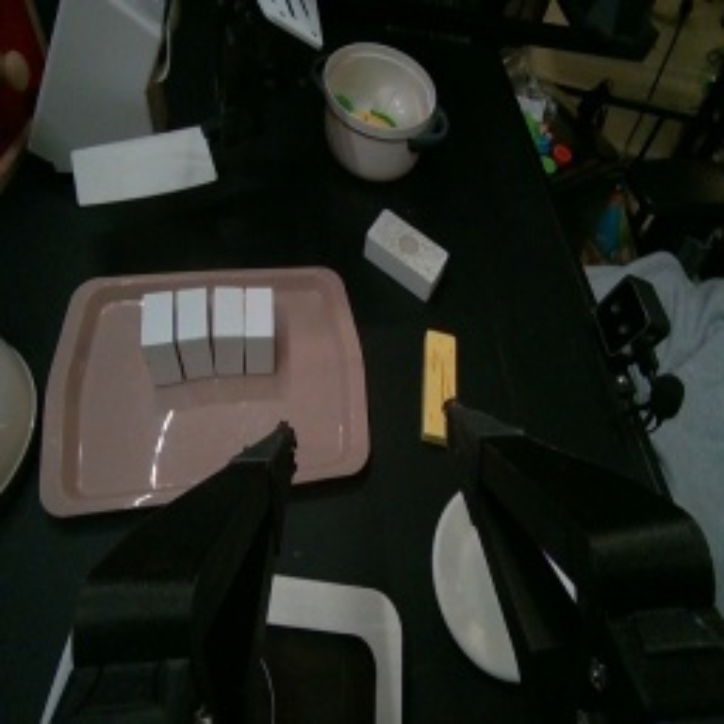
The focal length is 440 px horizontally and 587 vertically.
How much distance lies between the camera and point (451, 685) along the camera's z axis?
264 millimetres

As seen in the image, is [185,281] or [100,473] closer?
[100,473]

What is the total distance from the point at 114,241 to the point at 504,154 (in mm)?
413

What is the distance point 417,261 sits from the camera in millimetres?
388

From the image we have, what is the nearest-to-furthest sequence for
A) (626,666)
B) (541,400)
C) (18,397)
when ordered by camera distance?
(626,666), (18,397), (541,400)

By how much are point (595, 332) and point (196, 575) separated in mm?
410

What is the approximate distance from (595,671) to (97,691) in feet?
0.269

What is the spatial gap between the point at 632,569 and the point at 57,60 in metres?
0.455

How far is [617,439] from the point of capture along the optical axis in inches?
13.80

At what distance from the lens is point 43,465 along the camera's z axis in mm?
282

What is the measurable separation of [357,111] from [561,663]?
46.2cm

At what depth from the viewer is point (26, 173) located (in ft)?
1.344

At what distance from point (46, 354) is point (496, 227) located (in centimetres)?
40.7

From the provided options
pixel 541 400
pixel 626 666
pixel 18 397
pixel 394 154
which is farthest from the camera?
pixel 394 154

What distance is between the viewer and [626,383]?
14.09 inches

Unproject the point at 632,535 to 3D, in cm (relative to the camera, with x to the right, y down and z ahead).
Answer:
(4.7, 2.2, 7.4)

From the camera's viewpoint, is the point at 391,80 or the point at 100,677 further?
the point at 391,80

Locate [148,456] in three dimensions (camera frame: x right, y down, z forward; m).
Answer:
(-0.142, 0.047, 0.302)

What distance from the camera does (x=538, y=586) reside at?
10.9cm

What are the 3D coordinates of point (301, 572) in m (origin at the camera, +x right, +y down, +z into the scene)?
(-0.034, 0.100, 0.283)

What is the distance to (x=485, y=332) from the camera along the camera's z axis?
384 mm

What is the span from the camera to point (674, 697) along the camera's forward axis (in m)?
0.063
